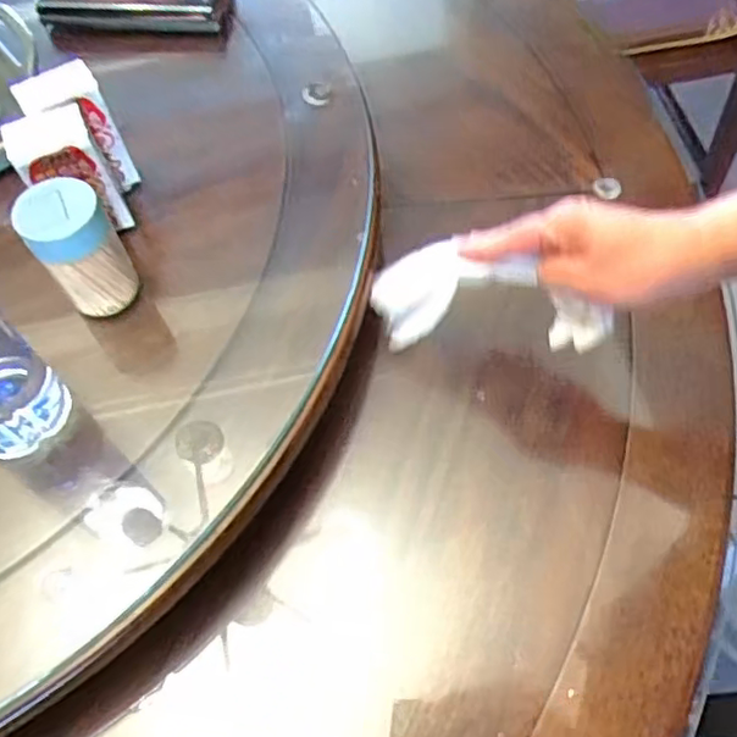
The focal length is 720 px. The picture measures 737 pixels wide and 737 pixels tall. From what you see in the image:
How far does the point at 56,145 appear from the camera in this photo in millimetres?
456

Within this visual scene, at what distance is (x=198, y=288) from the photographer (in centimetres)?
57.5

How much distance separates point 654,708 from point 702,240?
0.282m

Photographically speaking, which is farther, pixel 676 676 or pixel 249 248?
pixel 249 248

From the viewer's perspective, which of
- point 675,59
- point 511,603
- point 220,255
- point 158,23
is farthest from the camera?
point 675,59

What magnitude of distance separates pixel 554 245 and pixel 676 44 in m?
0.945

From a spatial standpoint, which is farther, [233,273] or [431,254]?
[233,273]

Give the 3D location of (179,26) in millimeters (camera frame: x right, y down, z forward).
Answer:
(-164, -299, 636)

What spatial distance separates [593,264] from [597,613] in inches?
8.89

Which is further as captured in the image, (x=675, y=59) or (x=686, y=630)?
(x=675, y=59)

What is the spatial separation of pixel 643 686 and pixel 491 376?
0.262 meters

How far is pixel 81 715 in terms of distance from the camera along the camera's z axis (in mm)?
442

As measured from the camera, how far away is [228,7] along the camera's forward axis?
0.644 metres

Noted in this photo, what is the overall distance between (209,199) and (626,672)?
0.436 meters

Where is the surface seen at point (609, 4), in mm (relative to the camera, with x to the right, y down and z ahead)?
(394, -595, 1160)

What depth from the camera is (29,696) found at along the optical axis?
39.7 cm

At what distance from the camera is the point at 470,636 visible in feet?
1.501

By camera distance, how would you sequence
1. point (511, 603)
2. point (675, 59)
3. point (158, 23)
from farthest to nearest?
point (675, 59), point (158, 23), point (511, 603)

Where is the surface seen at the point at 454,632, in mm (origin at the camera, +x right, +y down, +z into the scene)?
(56, 171, 463)

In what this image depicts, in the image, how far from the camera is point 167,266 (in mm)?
562

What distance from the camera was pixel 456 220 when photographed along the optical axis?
65.3 cm

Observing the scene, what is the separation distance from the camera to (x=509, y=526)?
1.618 feet

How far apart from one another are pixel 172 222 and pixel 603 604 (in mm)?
409
